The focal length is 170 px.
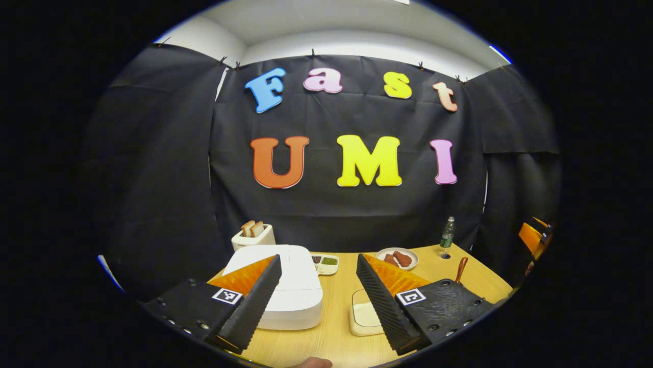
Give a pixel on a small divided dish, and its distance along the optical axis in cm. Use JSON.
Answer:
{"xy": [325, 262], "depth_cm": 61.1}

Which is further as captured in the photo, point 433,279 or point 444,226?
point 444,226

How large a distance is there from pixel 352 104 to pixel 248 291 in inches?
36.78

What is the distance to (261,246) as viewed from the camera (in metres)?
0.46

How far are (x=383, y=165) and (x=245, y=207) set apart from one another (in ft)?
2.54

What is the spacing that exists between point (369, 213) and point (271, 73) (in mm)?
1125

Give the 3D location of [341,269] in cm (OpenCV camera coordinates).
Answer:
(6.0, 37.1, 58.0)

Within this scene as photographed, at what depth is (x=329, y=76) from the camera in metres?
0.75

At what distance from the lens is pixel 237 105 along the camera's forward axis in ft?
2.51

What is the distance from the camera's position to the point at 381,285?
8.4 centimetres

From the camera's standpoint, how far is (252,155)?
816 millimetres

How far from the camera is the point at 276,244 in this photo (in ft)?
2.64

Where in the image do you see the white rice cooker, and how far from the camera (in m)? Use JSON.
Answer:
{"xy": [293, 294], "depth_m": 0.251}

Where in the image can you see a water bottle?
(447, 236)

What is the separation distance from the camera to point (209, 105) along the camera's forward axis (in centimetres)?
66.0

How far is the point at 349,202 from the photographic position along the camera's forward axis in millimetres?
809

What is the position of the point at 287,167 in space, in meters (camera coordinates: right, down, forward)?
(-0.197, -0.118, 0.818)

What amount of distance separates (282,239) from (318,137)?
2.072 feet

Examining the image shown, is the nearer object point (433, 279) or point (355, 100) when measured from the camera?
point (433, 279)

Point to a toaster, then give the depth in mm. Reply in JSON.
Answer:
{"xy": [252, 236], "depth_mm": 570}
